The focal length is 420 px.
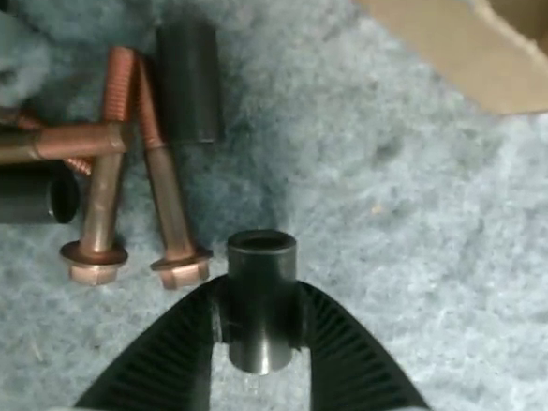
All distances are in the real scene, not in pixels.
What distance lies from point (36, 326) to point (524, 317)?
0.574 feet

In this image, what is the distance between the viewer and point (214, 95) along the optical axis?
0.426 feet

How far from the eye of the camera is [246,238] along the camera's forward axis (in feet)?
0.388

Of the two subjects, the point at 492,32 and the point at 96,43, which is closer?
the point at 492,32

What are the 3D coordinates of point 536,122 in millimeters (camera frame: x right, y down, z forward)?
(85, -27, 135)

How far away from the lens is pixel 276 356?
0.377 ft

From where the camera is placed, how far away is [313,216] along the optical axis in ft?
0.475

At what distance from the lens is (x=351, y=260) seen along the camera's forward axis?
0.480ft

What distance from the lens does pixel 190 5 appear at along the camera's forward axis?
5.44 inches

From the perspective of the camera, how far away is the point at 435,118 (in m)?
0.137

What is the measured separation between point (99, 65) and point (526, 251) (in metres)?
0.157

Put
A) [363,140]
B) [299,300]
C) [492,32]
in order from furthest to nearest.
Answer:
1. [363,140]
2. [299,300]
3. [492,32]

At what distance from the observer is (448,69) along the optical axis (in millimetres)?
128

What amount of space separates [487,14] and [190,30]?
0.079 meters

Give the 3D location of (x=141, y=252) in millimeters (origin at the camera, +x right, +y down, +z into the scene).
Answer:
(-47, 17, 151)

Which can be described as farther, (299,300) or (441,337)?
(441,337)

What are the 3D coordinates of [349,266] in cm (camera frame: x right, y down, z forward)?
(2.7, 2.2, 14.7)

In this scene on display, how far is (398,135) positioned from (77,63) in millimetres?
109

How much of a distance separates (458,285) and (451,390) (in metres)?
0.040

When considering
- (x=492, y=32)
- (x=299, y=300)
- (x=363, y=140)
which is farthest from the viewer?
(x=363, y=140)

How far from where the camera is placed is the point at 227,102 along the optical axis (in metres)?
0.141

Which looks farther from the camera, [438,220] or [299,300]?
[438,220]
